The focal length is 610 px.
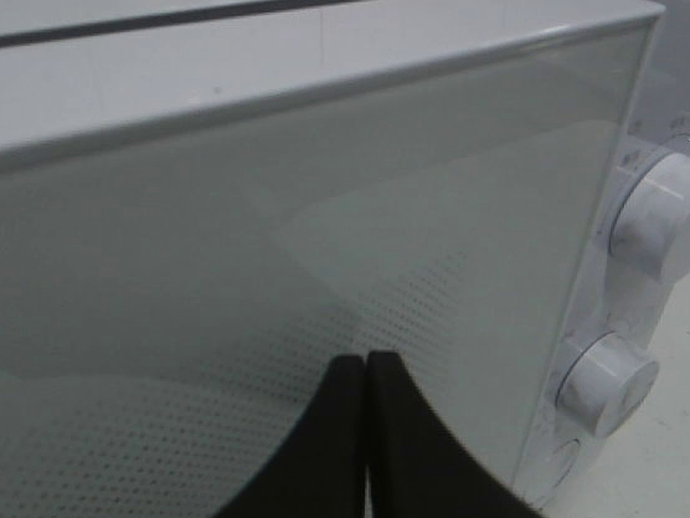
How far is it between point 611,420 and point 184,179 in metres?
0.20

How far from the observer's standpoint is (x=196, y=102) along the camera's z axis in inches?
3.20

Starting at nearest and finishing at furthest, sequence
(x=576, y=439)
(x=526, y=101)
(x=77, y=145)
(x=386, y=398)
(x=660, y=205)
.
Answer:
(x=77, y=145), (x=386, y=398), (x=526, y=101), (x=660, y=205), (x=576, y=439)

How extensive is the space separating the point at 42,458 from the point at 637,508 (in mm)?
313

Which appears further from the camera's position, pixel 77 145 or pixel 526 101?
pixel 526 101

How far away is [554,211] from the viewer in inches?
5.79

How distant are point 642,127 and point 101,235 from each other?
0.15 m

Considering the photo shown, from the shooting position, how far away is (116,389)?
0.309 feet

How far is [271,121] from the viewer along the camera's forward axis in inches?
3.44

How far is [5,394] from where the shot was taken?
84mm

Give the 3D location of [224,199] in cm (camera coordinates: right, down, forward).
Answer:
(-1.8, -0.9, 8.9)

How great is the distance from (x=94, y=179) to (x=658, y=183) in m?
0.16

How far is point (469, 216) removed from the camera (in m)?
0.13

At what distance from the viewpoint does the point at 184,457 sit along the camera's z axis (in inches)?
4.34

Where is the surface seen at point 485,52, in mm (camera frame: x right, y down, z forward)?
(25, -36, 105)

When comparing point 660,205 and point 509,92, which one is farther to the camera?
point 660,205

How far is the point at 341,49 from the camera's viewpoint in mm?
99

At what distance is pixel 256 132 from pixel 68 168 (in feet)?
0.08

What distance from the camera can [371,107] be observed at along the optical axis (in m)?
0.10

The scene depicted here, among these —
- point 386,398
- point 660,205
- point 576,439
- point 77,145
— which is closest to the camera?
point 77,145

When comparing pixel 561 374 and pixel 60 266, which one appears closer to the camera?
pixel 60 266

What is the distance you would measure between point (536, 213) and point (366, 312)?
5.0 cm

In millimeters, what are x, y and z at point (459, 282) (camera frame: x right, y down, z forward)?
(26, 5, 137)
